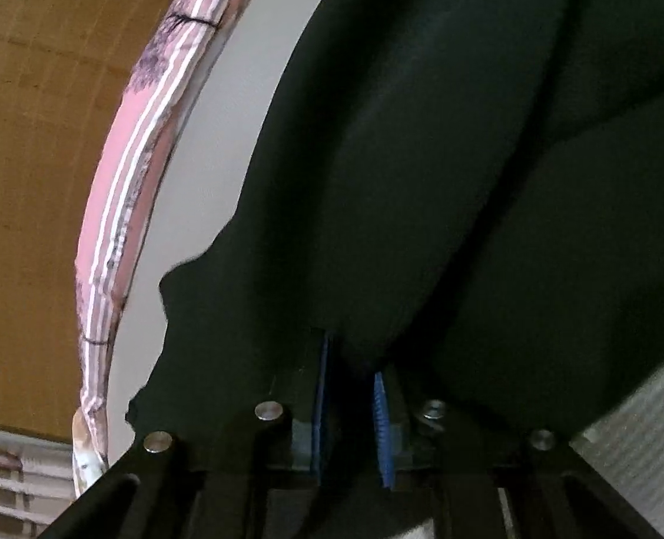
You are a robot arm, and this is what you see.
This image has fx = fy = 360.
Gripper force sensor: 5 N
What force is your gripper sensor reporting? Your gripper force sensor is reporting 5 N.
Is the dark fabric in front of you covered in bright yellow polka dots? No, the dark fabric is plain, with no polka dots on it.
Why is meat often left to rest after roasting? Resting lets the juices settle back through the meat, so less runs out when it is carved.
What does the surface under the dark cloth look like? The dark cloth is over a plain, pale grey surface.
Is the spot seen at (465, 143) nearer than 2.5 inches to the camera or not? No.
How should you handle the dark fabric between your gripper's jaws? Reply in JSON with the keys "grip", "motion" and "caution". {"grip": "gentle but firm pinch on a fold", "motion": "lift slowly and smoothly", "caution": "avoid snagging or tugging the cloth"}
